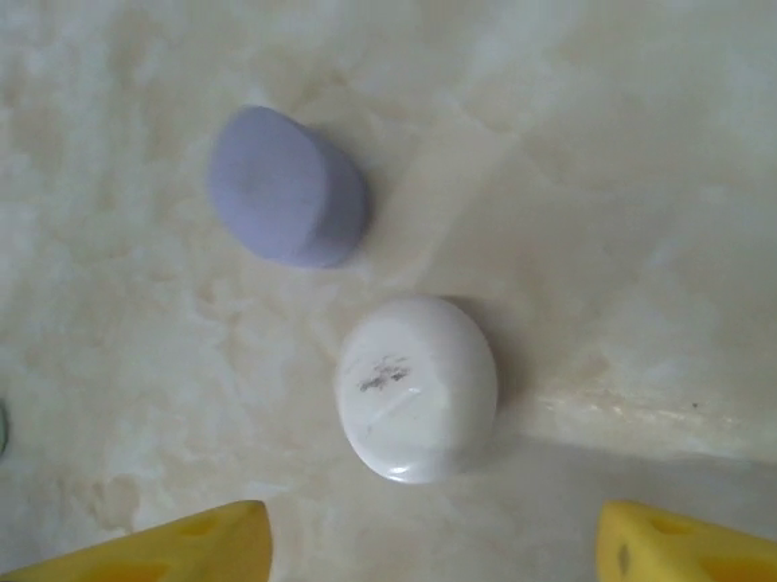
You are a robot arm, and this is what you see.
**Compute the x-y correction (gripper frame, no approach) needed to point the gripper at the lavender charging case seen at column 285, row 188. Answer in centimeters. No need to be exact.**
4 cm left, 4 cm up

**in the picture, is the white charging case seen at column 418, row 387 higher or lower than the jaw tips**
higher

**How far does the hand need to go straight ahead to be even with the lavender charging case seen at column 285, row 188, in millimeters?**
88 mm

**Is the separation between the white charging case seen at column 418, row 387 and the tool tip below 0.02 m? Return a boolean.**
false

